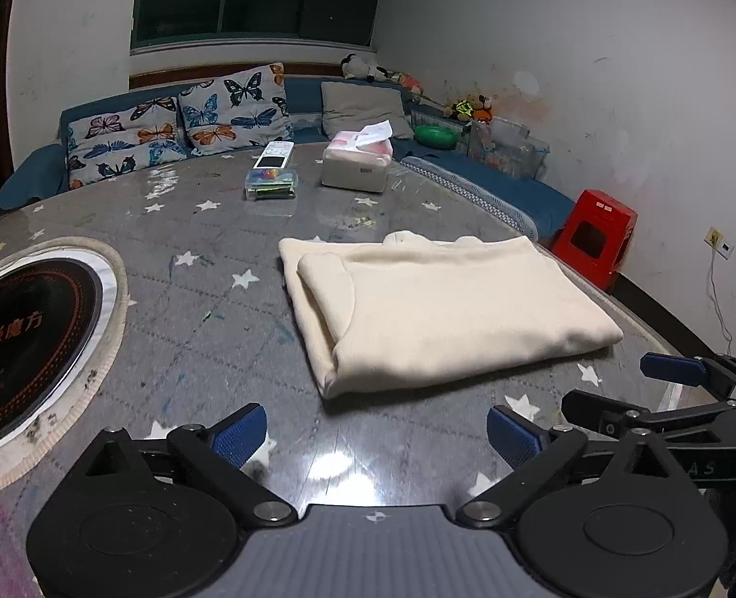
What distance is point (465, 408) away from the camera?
21.3 centimetres

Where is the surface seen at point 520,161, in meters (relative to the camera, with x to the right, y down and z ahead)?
(0.838, -0.777, 1.777)

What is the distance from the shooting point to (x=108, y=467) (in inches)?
2.78

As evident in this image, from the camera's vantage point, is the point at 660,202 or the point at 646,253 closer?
the point at 660,202

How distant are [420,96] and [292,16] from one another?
129.0 centimetres

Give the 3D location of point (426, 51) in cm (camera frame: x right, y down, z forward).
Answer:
(43.6, -192.9, 228.0)

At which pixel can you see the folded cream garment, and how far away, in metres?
(438, 310), 0.247 metres

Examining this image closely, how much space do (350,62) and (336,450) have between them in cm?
258.3

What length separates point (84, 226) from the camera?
33.2cm

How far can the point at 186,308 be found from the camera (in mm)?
250

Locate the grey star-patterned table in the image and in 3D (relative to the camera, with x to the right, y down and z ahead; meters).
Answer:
(206,319), at (-0.117, 0.014, 0.243)

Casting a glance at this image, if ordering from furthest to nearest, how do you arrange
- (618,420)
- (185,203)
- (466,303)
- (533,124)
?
(533,124) → (185,203) → (466,303) → (618,420)

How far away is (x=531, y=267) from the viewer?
0.33 meters

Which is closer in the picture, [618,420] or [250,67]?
[618,420]

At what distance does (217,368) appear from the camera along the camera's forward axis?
8.32 inches

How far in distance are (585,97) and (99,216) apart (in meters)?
2.19

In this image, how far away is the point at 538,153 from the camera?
70.43 inches

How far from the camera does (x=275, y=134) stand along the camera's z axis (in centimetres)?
183.2

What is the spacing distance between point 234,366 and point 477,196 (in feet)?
4.96
